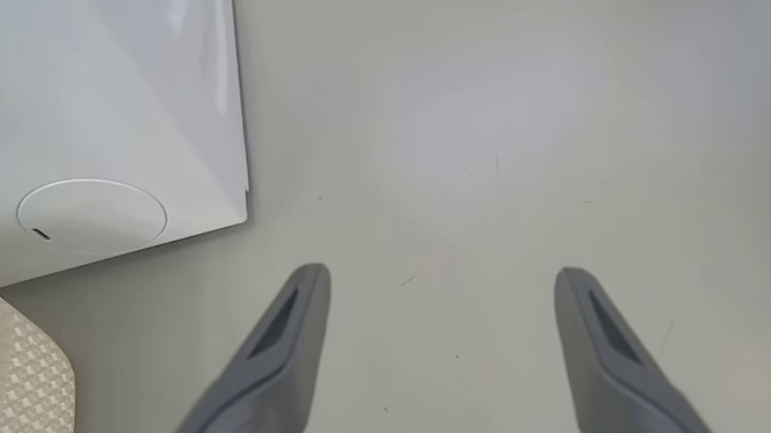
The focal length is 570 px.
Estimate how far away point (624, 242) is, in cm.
47.4
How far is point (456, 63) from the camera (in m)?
0.612
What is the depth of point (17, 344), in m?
0.379
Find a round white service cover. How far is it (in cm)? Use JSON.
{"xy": [91, 214], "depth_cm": 45.3}
